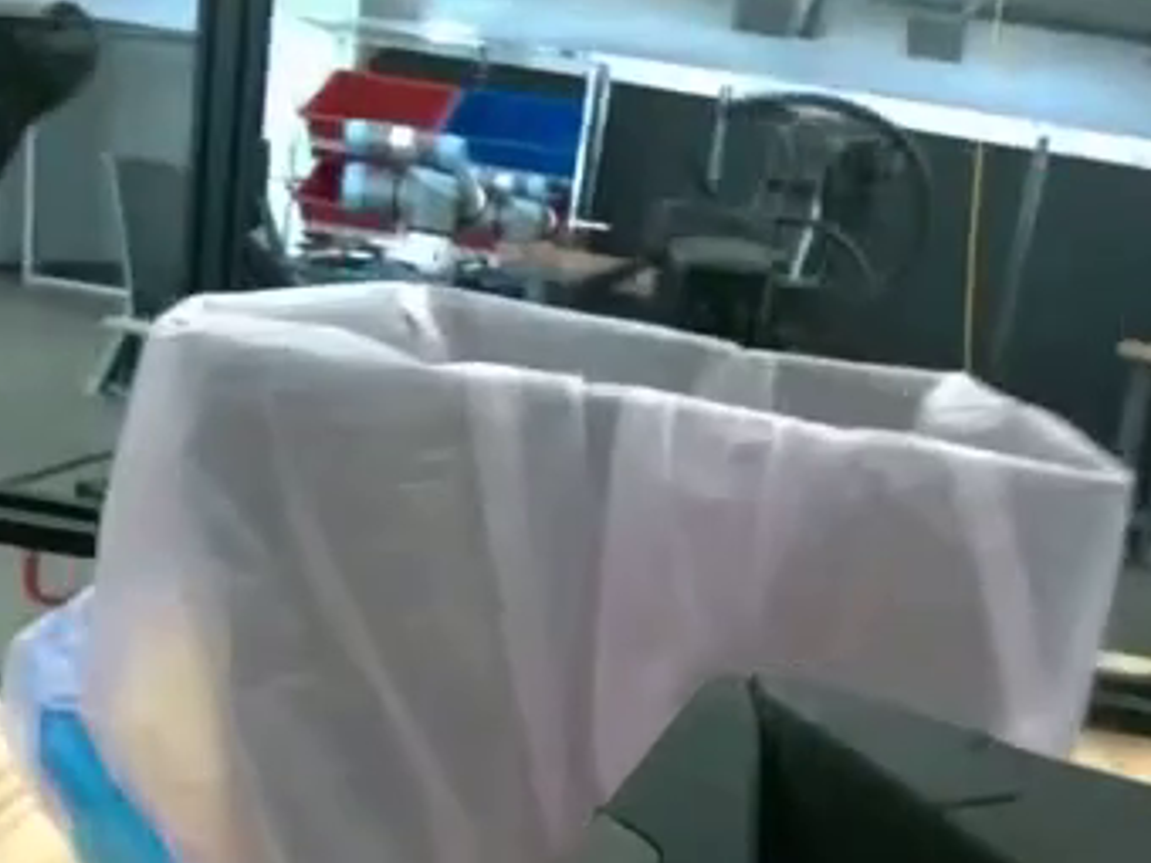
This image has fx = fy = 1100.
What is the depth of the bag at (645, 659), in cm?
21.6
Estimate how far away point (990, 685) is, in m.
0.200
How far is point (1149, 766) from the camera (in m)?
0.682
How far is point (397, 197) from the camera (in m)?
2.875
